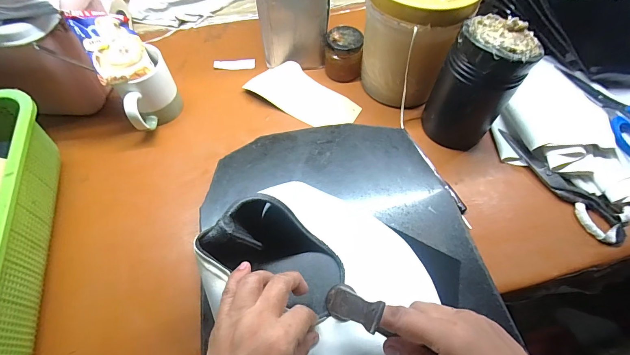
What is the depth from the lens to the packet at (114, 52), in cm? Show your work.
Opposite edges: (65, 11), (153, 70)
Actual size across the line of sight ≈ 13.9 cm
Apparent size = sqrt((153 - 65)^2 + (70 - 11)^2) = 106 px
Focal length ≈ 310 px
Depth = focal length * actual size / apparent size = 310 * 13.9 / 106 = 40.7 cm
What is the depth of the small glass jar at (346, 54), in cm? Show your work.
Opposite edges: (345, 25), (342, 82)
Actual size across the line of sight ≈ 9.5 cm
Apparent size = sqrt((345 - 342)^2 + (82 - 25)^2) = 57 px
Depth = focal length * actual size / apparent size = 310 * 9.5 / 57 = 51.7 cm
